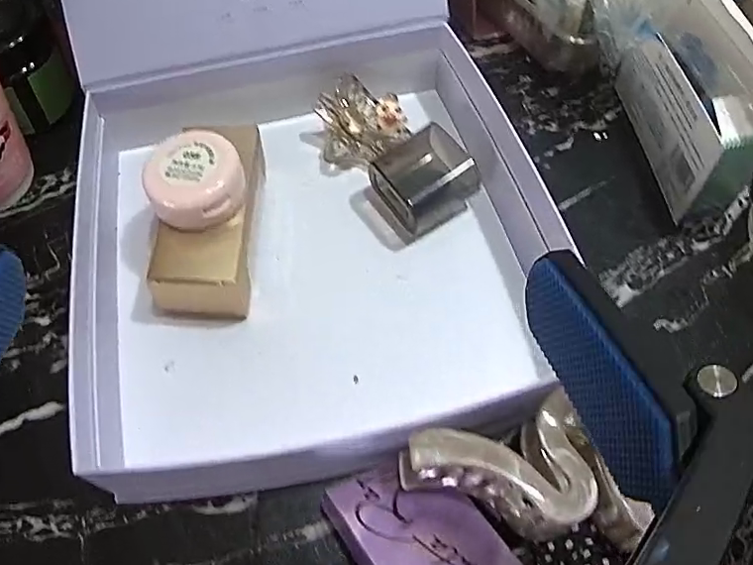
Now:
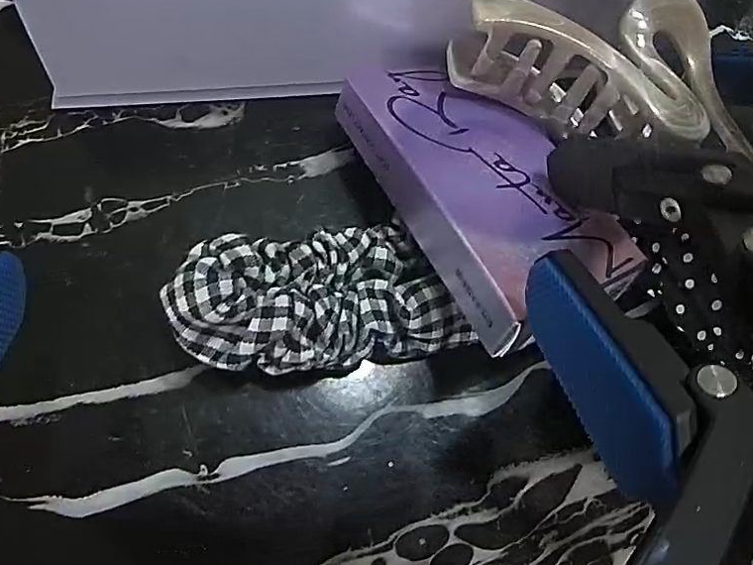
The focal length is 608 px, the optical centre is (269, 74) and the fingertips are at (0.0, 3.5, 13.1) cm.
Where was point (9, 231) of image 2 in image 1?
out of view
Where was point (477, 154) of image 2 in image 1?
[419, 540]
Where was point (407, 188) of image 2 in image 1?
out of view
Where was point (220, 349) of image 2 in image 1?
out of view
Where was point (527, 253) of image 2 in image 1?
out of view
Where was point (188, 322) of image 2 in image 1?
out of view
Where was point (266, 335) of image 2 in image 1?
out of view
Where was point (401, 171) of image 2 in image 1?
[366, 562]
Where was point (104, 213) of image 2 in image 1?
out of view
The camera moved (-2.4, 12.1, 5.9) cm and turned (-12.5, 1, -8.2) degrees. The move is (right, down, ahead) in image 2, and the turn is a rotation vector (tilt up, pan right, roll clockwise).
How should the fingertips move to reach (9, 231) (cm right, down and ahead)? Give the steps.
Match in image 1: out of view, so can't triangulate
Depth ~ 17.4 cm
Right of the camera ~ -8.2 cm
Down from the camera ~ 4.9 cm
Offset = (right, down, depth) - fingertips = (-8.2, 4.9, 17.4) - (0.0, 3.5, 13.1) = (-8.2, 1.4, 4.3) cm
Between the fingers? no
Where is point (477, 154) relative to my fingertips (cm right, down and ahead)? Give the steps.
Match in image 1: (419, 540)
Lens distortion: too large to triangulate
Depth ~ 15.4 cm
Right of the camera ~ 5.5 cm
Down from the camera ~ 2.1 cm
Offset = (right, down, depth) - fingertips = (5.5, 2.1, 15.4) - (0.0, 3.5, 13.1) = (5.5, -1.4, 2.3) cm
Between the fingers? no
